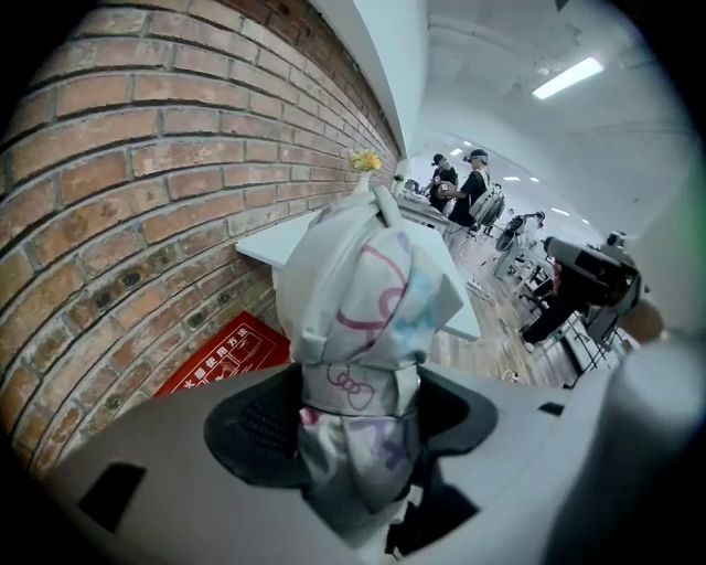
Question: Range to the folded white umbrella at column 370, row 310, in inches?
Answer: Roughly 3.2 inches

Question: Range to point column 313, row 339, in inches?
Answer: Roughly 3.2 inches

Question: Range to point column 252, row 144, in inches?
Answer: Roughly 11.4 inches

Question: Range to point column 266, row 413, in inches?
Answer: Roughly 2.7 inches

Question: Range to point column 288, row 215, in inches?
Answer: Roughly 21.5 inches

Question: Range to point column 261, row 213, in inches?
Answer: Roughly 16.7 inches

